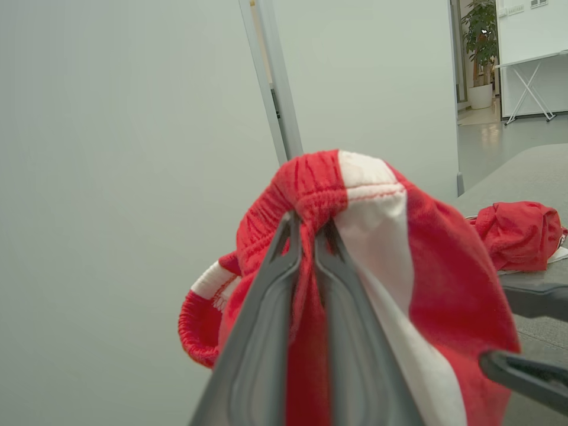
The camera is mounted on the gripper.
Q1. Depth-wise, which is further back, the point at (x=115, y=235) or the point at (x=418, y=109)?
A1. The point at (x=418, y=109)

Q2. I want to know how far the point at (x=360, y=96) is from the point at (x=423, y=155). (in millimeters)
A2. 404 millimeters

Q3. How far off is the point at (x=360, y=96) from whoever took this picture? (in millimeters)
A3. 824 millimeters

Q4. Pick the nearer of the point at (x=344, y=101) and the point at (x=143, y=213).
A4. The point at (x=143, y=213)

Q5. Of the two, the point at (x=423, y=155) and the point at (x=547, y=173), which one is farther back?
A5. The point at (x=423, y=155)

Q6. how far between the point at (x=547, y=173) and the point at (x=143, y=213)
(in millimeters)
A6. 956 millimeters

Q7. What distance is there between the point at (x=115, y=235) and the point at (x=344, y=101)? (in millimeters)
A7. 641 millimeters

